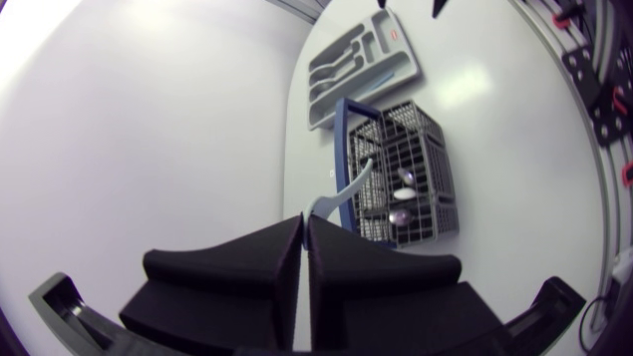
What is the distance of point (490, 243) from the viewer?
0.276 metres

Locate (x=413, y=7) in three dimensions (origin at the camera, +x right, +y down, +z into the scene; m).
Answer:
(0.273, -0.457, 0.445)

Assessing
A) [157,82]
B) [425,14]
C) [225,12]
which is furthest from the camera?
[225,12]

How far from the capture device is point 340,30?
0.703 m

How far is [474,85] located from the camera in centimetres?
32.5

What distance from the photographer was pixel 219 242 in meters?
0.649

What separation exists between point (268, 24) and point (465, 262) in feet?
4.242

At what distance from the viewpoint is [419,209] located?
0.284m

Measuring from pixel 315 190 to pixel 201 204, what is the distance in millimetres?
359

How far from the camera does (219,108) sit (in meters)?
0.744

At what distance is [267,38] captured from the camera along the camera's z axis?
3.181 ft

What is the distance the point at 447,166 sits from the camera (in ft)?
1.143

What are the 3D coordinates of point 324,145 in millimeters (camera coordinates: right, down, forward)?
(24, -98, 673)

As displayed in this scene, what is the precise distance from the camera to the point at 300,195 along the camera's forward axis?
0.731 meters

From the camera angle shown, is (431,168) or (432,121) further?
(432,121)

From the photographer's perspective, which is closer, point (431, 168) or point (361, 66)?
point (431, 168)

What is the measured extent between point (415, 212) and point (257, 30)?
1112mm

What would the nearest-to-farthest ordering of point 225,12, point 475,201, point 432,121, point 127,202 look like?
point 475,201 < point 432,121 < point 127,202 < point 225,12

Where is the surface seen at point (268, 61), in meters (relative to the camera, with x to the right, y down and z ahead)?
(-0.222, -0.544, 0.941)

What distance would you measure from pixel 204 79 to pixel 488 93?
2.887ft

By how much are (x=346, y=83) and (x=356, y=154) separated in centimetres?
26.5

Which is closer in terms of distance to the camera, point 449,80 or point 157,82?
point 449,80

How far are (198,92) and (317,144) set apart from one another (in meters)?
0.476
